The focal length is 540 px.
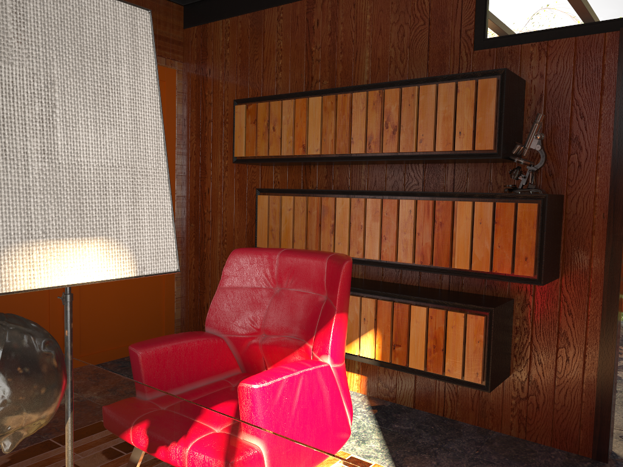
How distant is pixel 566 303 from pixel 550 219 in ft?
1.50

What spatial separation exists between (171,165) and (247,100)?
3.43 ft

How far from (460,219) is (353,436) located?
3.85 ft

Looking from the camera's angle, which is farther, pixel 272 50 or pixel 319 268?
pixel 272 50

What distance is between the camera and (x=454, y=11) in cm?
277

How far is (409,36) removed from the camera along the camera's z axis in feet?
9.60

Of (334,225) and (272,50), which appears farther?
(272,50)

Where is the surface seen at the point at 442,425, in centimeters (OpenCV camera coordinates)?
(68, 99, 280)

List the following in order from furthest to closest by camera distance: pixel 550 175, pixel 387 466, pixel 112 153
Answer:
pixel 550 175
pixel 387 466
pixel 112 153

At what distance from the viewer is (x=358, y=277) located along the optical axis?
319cm

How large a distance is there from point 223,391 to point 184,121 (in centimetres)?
262

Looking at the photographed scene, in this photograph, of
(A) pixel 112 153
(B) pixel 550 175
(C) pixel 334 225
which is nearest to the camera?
(A) pixel 112 153

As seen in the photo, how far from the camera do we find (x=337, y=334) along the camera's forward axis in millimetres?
1787

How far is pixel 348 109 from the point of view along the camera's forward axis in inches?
110

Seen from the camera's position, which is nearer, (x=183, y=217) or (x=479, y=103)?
(x=479, y=103)

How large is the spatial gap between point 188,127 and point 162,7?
2.79 ft

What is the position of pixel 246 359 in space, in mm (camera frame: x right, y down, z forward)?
(-257, 498, 2139)

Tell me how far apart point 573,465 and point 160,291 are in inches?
113

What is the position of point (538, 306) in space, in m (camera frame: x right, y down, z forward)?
(1.09, 0.35, 2.59)

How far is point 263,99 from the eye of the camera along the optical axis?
3182mm

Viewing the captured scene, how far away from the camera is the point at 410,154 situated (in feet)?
8.65

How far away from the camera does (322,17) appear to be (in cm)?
326

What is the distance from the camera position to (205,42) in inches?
152
